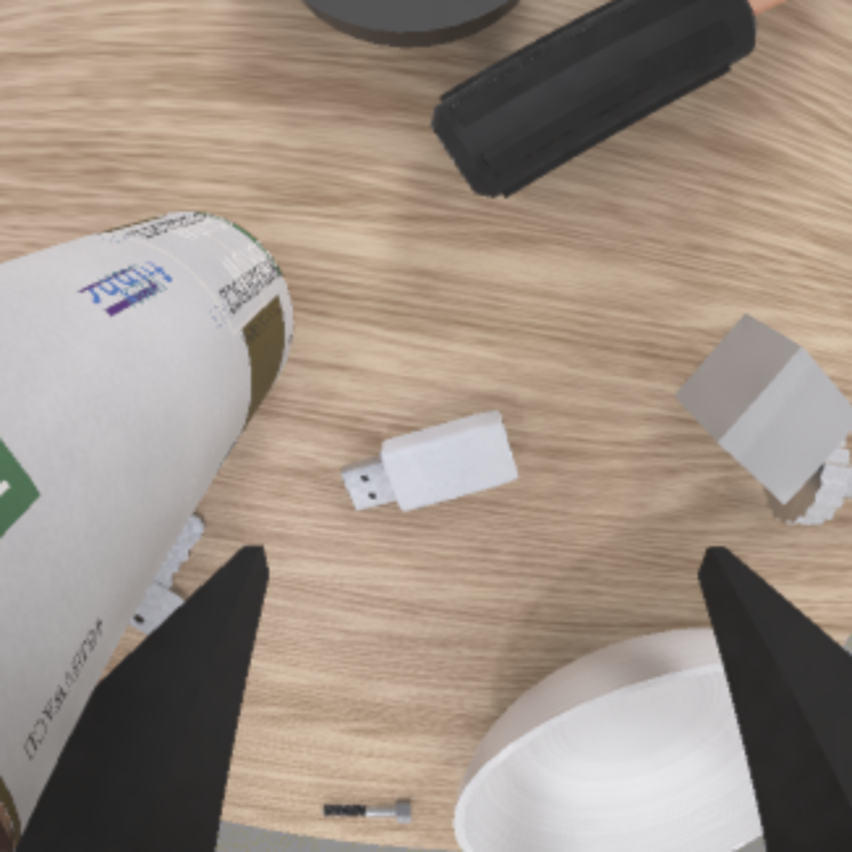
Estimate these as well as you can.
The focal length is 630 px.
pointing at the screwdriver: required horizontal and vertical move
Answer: 2.3 cm right; 9.8 cm up.
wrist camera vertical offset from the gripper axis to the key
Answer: 4.2 cm down.
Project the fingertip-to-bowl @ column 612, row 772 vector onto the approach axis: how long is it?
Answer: 1.7 cm.
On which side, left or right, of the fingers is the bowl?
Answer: Right.
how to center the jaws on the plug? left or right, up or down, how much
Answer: 1.2 cm left; 0.5 cm up.
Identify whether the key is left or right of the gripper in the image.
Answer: Left.
